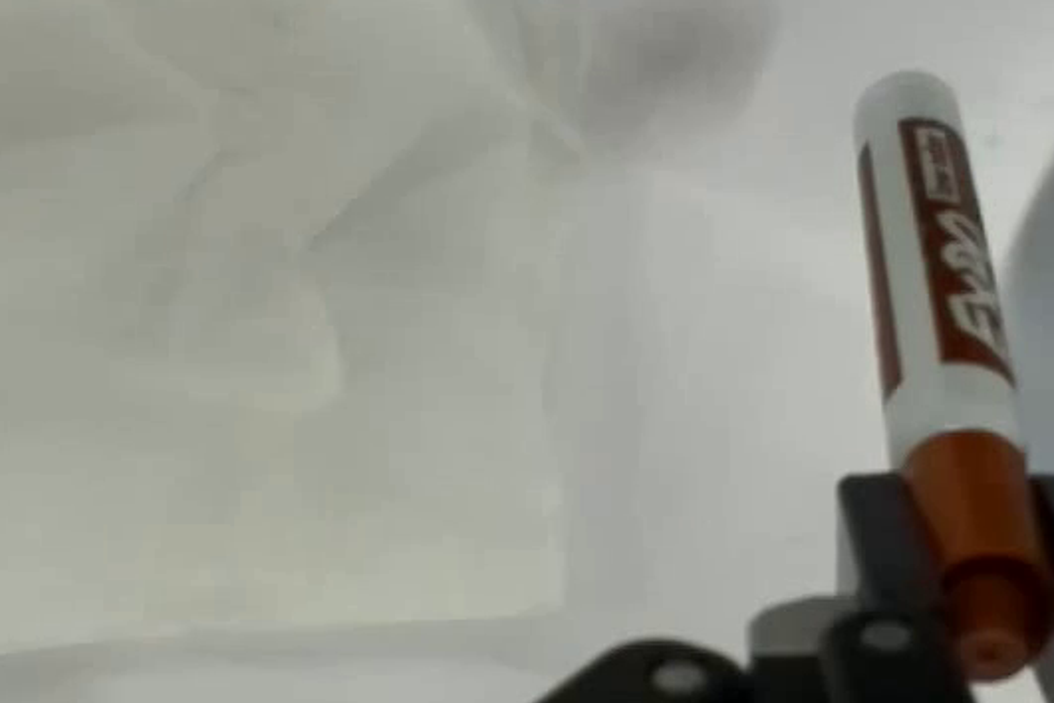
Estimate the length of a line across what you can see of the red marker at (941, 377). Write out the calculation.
Physical size ≈ 1.5 cm
Edges: (883, 389), (1010, 364)
Size in pixels = sqrt((1010 - 883)^2 + (389 - 364)^2) = 129 px
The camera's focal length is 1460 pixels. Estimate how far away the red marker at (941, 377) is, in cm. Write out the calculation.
Distance from the camera = focal length * physical size / size in pixels = 1460 * 1.5 / 129 = 17.0 cm
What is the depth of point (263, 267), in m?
0.262
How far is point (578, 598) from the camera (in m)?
0.300
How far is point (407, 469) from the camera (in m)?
0.278
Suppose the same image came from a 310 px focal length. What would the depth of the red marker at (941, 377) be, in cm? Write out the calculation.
Distance from the camera = focal length * physical size / size in pixels = 310 * 1.5 / 129 = 3.6 cm
